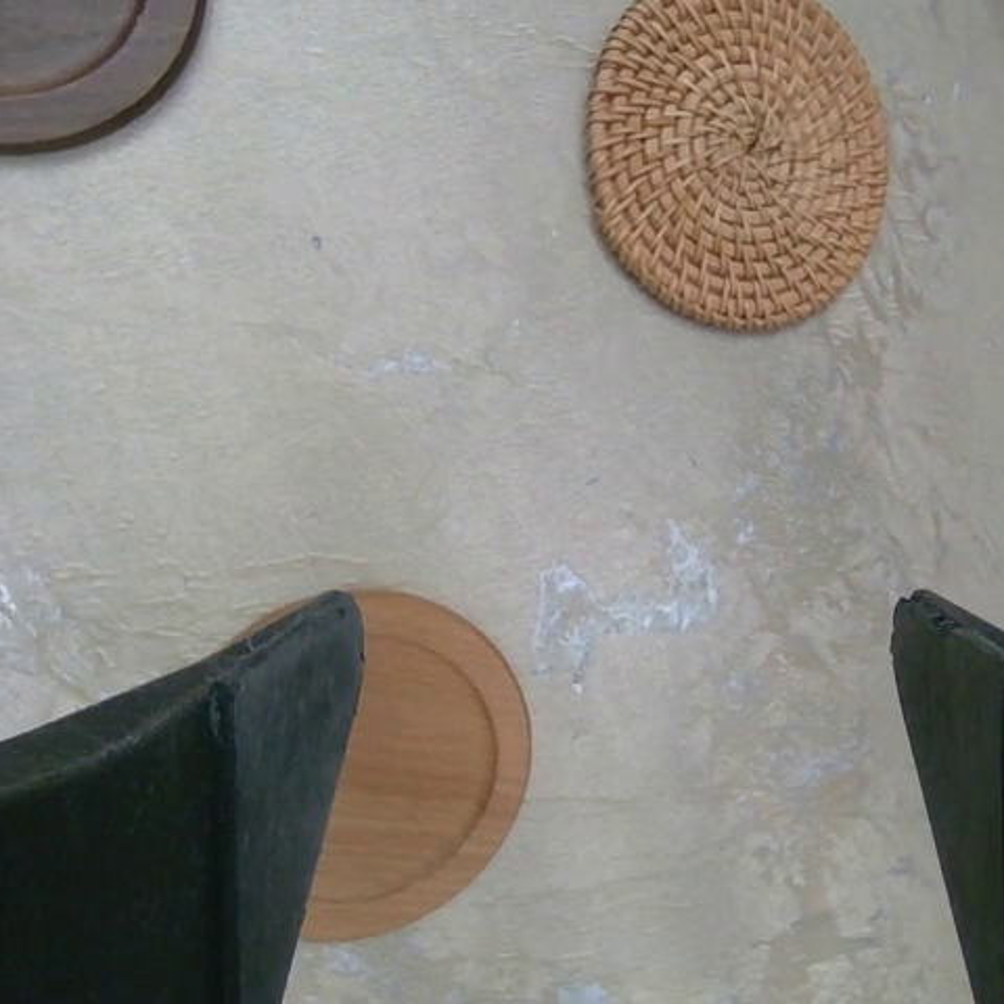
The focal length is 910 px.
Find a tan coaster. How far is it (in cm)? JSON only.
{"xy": [438, 762], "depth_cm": 24.0}
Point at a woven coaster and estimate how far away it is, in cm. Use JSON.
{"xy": [739, 162], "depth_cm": 25.7}
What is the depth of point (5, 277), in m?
0.195
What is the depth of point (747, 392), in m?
0.270
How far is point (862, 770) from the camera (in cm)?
30.0
